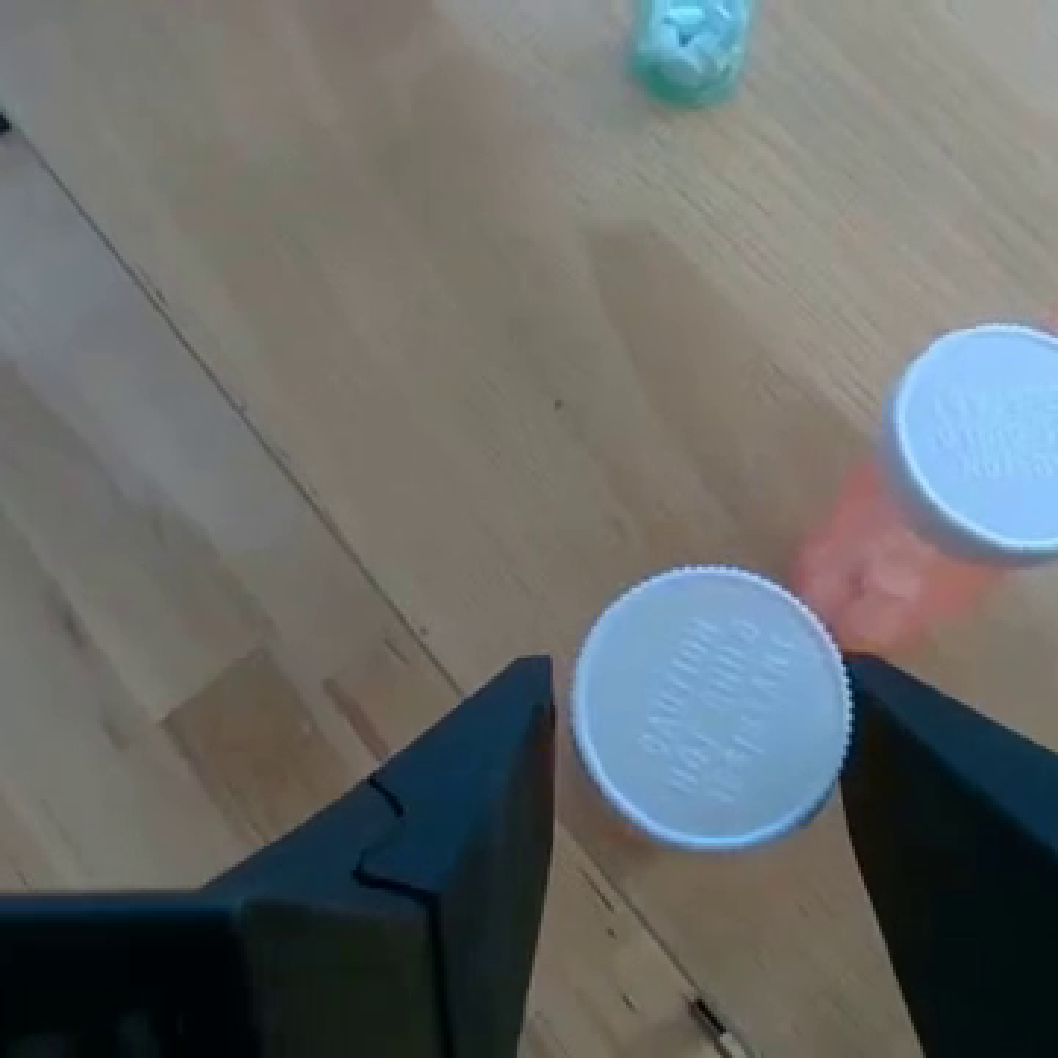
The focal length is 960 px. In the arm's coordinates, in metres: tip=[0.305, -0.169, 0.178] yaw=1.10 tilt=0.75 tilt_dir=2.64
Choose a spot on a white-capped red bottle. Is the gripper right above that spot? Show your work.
White-capped red bottle: at (715, 706)
Going straight down, the gripper lands at: (710, 692)
Gap right in the picture ~ -0.003 m
Gap up in the picture ~ -0.006 m
Picture right, in the arm's axes = (cos(yaw), sin(yaw)) = (cos(1.10), sin(1.10)) = (0.454, 0.891)
Picture up, in the arm's axes = (-sin(yaw), cos(yaw)) = (-0.891, 0.454)
Move = gap right * picture right + gap up * picture up = -0.003 * (0.454, 0.891) + (-0.006) * (-0.891, 0.454) = (0.004, -0.005) m
Target = tip + move = (0.305, -0.169) + (0.004, -0.005) = (0.309, -0.174) m
Distance to move = sqrt(0.004**2 + (-0.005)**2) = 0.006 m
Lined up (within 0.02 m)? 0.006 < 0.02, so yes
